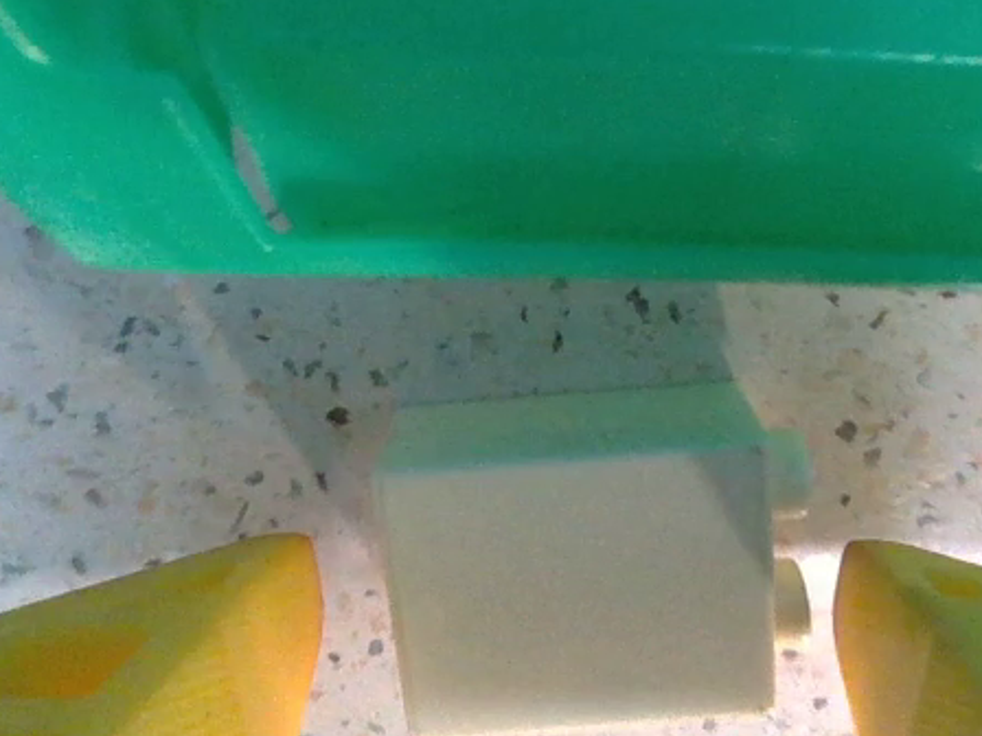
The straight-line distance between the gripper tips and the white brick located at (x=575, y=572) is 1.4 centimeters.
